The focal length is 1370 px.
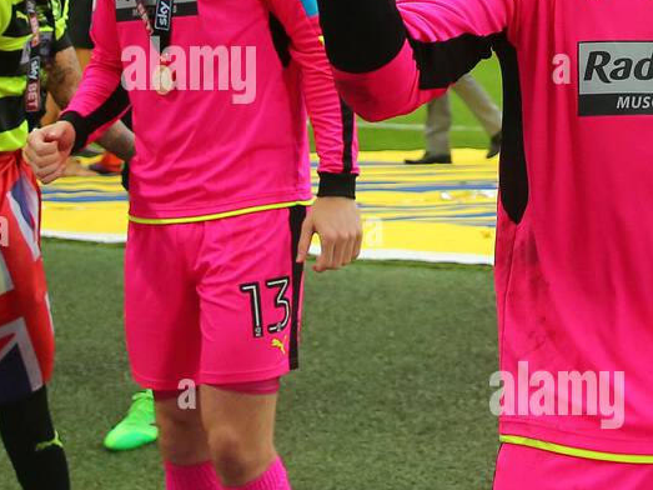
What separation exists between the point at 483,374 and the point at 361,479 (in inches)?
48.6

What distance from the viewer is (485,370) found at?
5.85 metres

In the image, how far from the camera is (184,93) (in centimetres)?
338

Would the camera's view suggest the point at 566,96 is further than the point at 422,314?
No

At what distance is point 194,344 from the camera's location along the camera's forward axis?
3.41 metres

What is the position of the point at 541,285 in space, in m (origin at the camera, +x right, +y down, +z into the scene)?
(0.34, 0.06, 2.28)

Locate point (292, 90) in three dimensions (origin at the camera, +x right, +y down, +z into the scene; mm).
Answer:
(-85, -393, 3496)

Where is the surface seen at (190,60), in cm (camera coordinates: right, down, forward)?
(-34, -46, 338)

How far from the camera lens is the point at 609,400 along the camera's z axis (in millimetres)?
2197

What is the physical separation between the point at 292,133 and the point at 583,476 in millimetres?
1539

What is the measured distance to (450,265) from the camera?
743 cm

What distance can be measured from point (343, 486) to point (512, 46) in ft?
8.72

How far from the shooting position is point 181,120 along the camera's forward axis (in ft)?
11.2

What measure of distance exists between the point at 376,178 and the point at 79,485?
18.6 feet

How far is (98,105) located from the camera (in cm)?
363

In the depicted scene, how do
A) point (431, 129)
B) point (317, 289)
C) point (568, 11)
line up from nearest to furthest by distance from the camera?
point (568, 11) → point (317, 289) → point (431, 129)

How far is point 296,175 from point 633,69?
4.71ft

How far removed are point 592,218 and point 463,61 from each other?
1.10 feet

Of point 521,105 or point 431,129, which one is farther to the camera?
point 431,129

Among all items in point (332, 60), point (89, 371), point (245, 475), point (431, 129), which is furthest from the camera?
point (431, 129)

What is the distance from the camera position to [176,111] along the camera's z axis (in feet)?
11.2

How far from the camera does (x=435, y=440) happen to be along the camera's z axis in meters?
5.07

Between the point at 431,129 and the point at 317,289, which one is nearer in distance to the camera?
the point at 317,289
